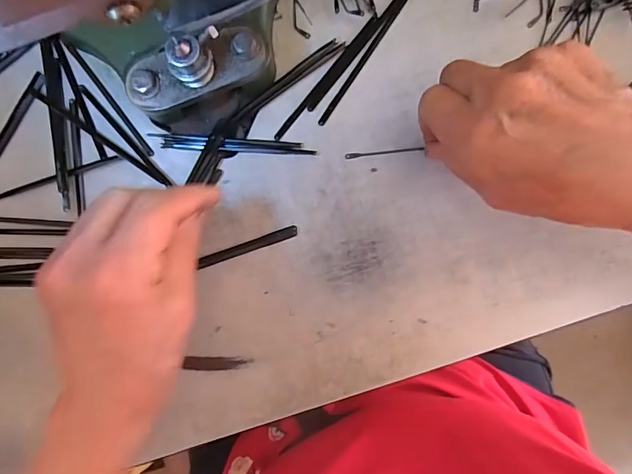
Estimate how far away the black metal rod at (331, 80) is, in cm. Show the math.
Opposite edges: (378, 17), (279, 140)
Actual size ≈ 10.0 cm
Size in pixels = √((378 − 279)² + (140 − 17)²) = 158 px
Focal length ≈ 440 px
Distance from the camera = focal length × actual size / size in pixels = 440 × 10.0 / 158 = 27.8 cm
